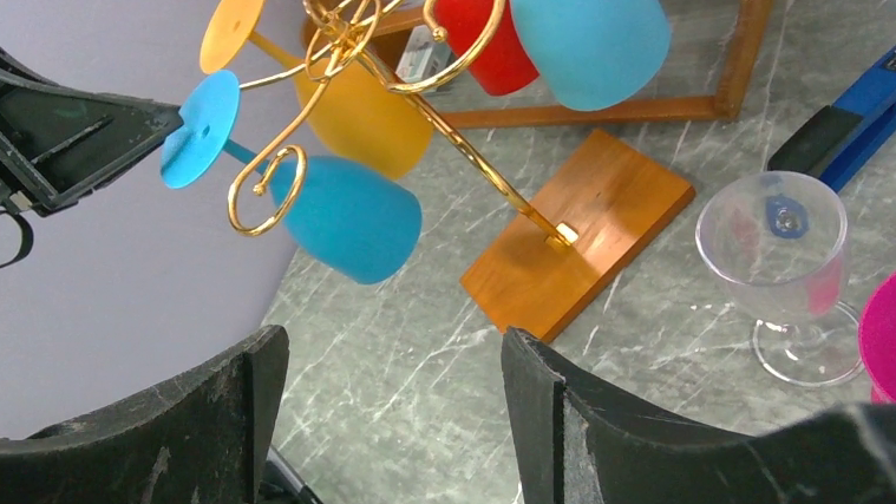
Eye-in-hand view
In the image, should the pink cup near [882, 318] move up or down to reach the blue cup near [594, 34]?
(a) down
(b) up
b
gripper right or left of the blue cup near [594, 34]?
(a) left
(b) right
a
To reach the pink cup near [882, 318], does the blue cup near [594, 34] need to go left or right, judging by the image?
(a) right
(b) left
a
